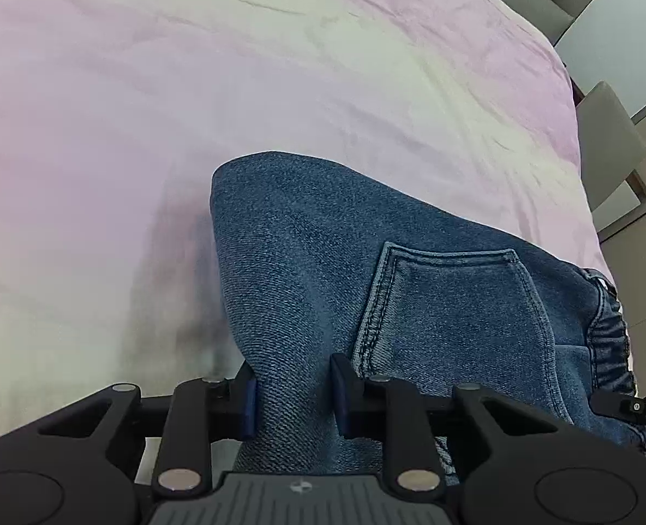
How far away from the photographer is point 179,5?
0.312 metres

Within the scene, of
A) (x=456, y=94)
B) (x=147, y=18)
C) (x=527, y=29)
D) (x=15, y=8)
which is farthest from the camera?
(x=527, y=29)

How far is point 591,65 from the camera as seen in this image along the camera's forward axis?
4.082 feet

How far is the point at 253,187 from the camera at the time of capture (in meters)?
0.180

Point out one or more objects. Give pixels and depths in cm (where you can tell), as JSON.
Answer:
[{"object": "blue denim pants", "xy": [353, 272]}, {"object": "chair", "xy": [610, 146], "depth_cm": 103.9}, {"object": "pink bedspread", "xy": [81, 91], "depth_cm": 21.6}, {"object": "back pocket", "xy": [457, 304], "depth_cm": 20.8}]

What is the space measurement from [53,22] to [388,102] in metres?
0.344

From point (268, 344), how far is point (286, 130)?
0.699ft

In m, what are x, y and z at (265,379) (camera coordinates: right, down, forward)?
(-0.018, 0.038, 0.128)

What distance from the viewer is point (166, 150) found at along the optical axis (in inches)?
9.22

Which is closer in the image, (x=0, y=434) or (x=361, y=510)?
(x=361, y=510)

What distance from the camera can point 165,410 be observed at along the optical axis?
3.58 inches

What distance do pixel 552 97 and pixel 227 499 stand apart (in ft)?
3.382

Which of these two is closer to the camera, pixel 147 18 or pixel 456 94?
pixel 147 18

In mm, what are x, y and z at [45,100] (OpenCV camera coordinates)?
(-174, -104, 198)

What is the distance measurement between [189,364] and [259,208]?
3.39 inches

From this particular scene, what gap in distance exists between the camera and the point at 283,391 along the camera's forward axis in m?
0.128

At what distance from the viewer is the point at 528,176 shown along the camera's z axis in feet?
1.902

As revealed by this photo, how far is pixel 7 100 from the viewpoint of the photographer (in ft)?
0.597
